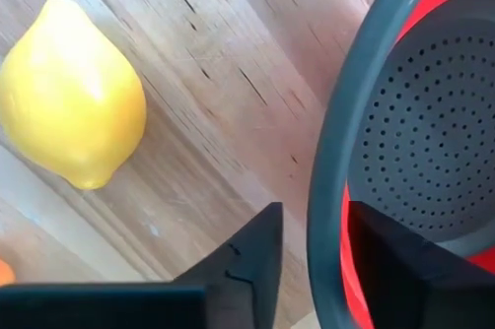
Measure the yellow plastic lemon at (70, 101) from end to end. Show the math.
True size ≈ 5.2 cm
Opposite edges: (28, 159), (113, 44)
Size in pixels = √((113 - 28)² + (159 - 44)²) = 143 px
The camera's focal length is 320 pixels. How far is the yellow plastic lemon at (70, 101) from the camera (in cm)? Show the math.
Distance from the camera = focal length × true size / size in pixels = 320 × 5.2 / 143 = 11.6 cm
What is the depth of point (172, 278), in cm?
17.7
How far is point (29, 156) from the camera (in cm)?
11.5
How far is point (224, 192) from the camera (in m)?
0.171
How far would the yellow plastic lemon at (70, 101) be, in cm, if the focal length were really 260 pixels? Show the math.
Distance from the camera = focal length × true size / size in pixels = 260 × 5.2 / 143 = 9.5 cm
